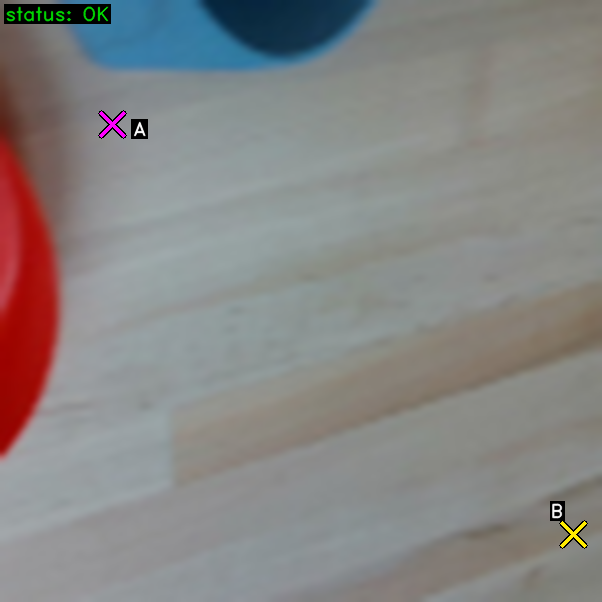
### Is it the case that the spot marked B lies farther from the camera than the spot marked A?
Yes.

